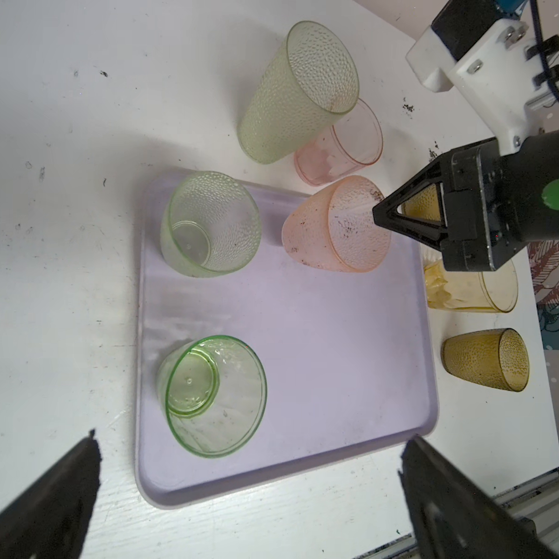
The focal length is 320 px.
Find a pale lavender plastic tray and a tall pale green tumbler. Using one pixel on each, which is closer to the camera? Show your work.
Pale lavender plastic tray: pixel (333, 330), depth: about 36.6 cm
Tall pale green tumbler: pixel (305, 101), depth: about 25.5 cm
Depths: 25.5 < 36.6
Closer to the camera: tall pale green tumbler
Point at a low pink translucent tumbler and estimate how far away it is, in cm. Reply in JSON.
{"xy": [327, 154], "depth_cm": 33.1}
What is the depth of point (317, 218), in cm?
25.9
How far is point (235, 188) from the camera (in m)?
0.25
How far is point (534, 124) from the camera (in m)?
0.18
